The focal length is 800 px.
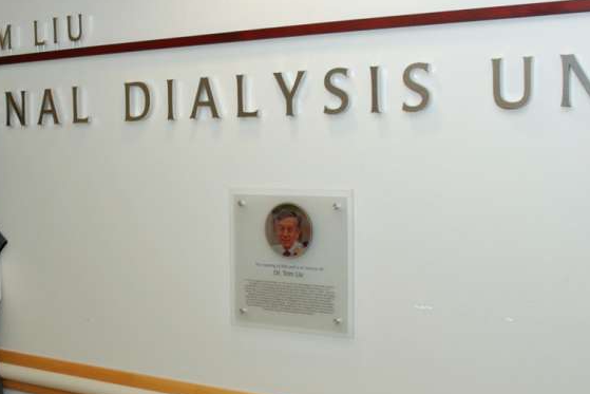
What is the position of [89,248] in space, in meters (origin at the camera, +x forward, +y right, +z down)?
(2.69, -0.71, 0.18)

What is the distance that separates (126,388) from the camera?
2.58 metres

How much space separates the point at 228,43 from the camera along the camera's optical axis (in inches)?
93.6

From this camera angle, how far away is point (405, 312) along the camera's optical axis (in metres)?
2.13

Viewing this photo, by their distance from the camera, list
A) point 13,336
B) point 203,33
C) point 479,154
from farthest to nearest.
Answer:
point 13,336 > point 203,33 > point 479,154

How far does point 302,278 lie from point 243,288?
0.20 m

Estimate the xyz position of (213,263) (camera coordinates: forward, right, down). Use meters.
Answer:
(2.43, -0.25, 0.20)

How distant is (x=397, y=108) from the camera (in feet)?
7.01

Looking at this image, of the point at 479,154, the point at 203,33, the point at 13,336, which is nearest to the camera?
the point at 479,154

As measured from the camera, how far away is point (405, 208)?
2125mm

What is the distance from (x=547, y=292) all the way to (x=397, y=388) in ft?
1.53

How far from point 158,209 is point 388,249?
785 millimetres

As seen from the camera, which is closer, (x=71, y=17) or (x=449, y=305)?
(x=449, y=305)

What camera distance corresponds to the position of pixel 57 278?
277 cm

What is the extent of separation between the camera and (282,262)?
231 centimetres

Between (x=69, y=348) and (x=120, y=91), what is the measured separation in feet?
3.04

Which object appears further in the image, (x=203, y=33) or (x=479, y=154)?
(x=203, y=33)

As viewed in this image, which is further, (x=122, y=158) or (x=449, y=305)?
(x=122, y=158)

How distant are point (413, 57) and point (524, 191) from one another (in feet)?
1.45

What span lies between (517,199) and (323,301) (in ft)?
1.94

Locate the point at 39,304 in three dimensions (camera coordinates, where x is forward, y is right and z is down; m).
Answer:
(2.83, -0.93, 0.39)

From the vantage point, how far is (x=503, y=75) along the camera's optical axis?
6.61 ft

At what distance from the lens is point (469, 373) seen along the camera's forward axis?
2055 millimetres
